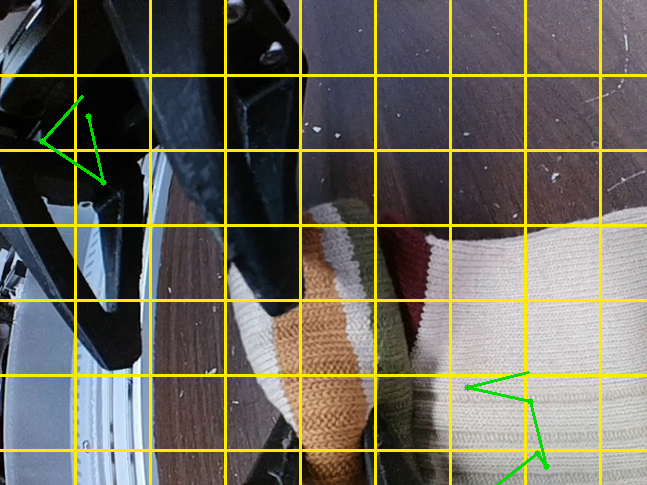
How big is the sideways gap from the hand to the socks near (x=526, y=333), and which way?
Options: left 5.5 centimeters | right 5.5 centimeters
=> right 5.5 centimeters
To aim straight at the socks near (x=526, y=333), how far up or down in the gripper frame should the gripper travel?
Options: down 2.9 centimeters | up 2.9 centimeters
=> up 2.9 centimeters
